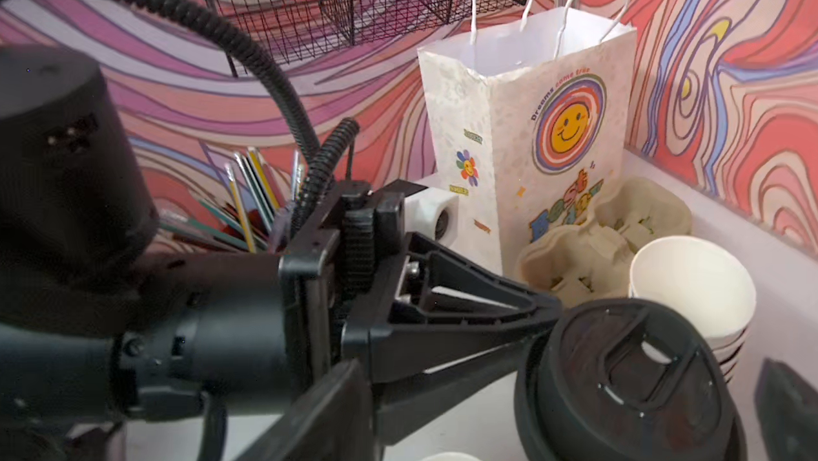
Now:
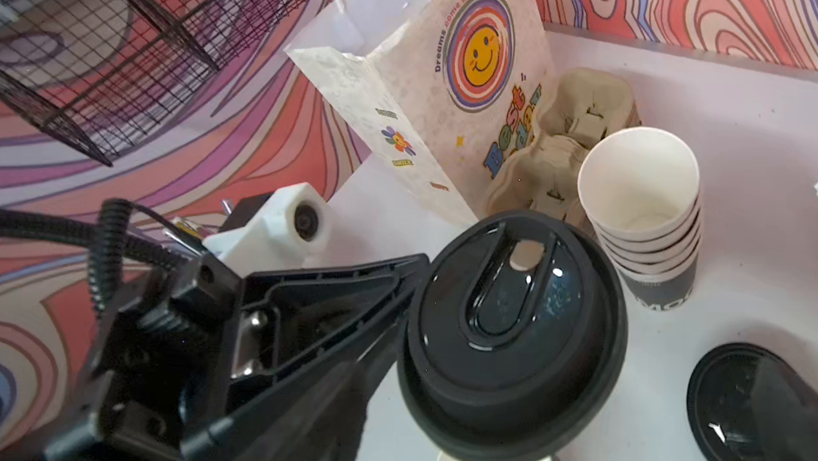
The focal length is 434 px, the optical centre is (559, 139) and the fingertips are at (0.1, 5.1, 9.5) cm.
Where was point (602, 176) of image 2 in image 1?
[654, 270]
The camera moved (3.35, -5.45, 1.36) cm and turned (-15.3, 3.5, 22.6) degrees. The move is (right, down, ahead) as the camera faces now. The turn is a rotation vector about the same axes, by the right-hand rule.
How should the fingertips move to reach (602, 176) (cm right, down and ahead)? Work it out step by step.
In image 1: (654, 270)
Lens distortion: small, but non-square pixels can throw off triangulation
Estimated depth ≈ 35.9 cm
Right of the camera ≈ 3.6 cm
Down from the camera ≈ 2.8 cm
Offset = (right, down, depth) − fingertips = (3.6, 2.8, 35.9) − (0.1, 5.1, 9.5) = (3.5, -2.3, 26.4) cm
Between the fingers? no
